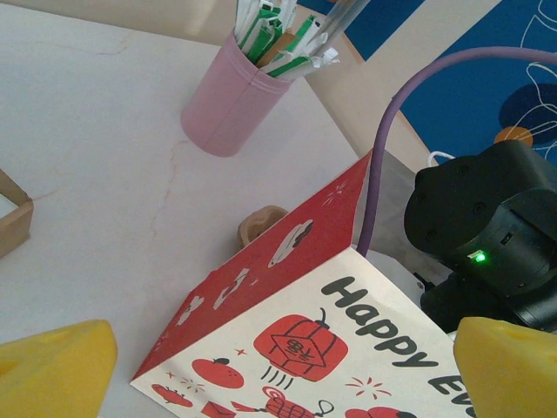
Guess how far the spot at 293,314 is from the lens. (Unit: millimetres)
Answer: 176
Guess how far the spot at 16,155 is from the lens. (Unit: millimetres)
Answer: 344
Guess how far the spot at 447,90 is from the lens. (Unit: millimetres)
Answer: 704
Guess how far the spot at 247,110 is from the lens. (Unit: millimetres)
Answer: 457
Guess how far the spot at 242,232 is from the lens. (Unit: millimetres)
Answer: 403
Guess how far the spot at 137,309 is from the lens. (Unit: millimetres)
Answer: 337
